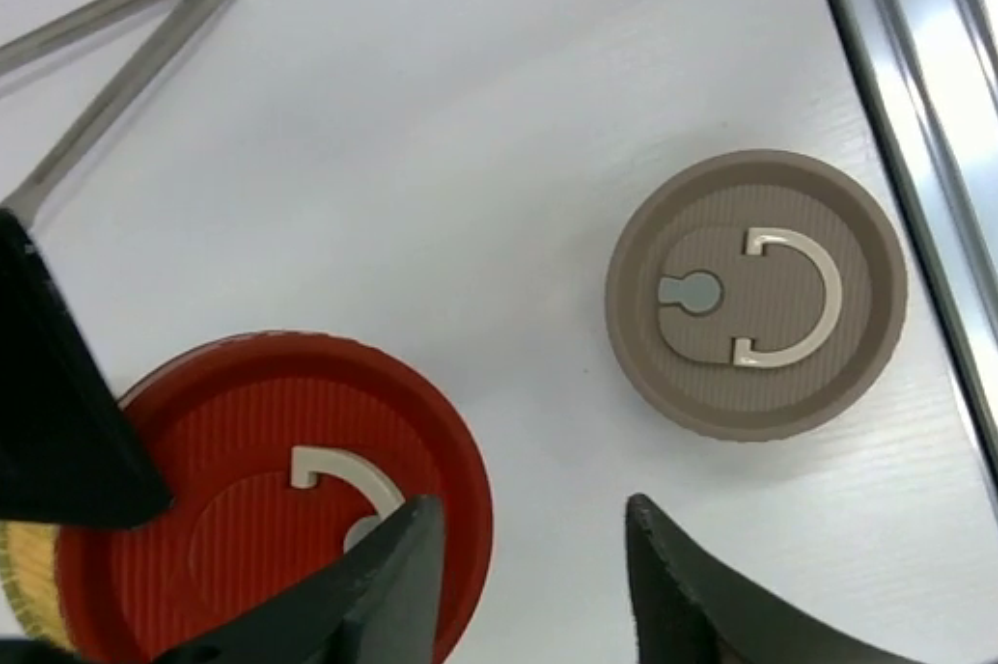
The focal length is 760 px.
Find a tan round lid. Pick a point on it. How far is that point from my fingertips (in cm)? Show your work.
Where the fingertips would meet: pixel (528, 515), depth ≈ 14.9 cm
Tan round lid: pixel (759, 280), depth ≈ 29.6 cm
Forward = object depth - fingertip depth = 29.6 - 14.9 = 14.7 cm
Right of the fingertips ≈ 9.2 cm
Down from the fingertips ≈ -7.3 cm
Distance = √(forward² + right² + down²) = √(14.7² + 9.2² + (-7.3)²) = 18.8 cm
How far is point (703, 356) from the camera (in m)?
0.303
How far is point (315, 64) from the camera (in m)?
0.426
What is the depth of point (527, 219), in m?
0.389
